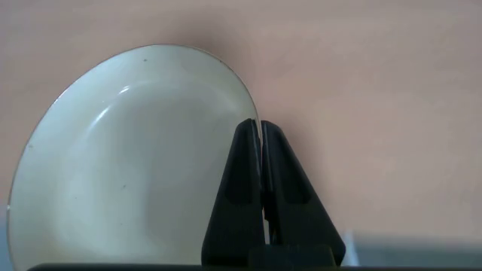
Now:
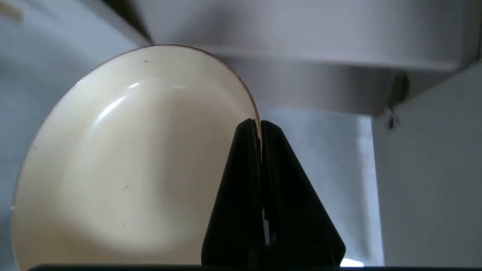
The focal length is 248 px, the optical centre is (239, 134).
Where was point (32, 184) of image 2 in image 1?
moved
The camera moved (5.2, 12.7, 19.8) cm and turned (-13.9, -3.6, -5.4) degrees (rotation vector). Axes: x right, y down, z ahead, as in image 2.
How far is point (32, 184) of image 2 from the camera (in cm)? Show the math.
Same point in image 1: it moved, so can't triangulate
Depth: about 13.2 cm
